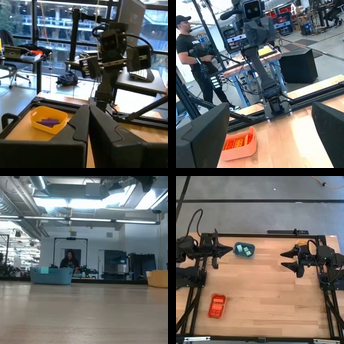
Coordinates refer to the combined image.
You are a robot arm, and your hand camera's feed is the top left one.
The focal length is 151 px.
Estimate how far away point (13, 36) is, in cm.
359.9
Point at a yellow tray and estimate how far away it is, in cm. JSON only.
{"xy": [36, 124], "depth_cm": 64.4}
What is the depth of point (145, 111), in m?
0.721
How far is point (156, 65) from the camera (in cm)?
329.7
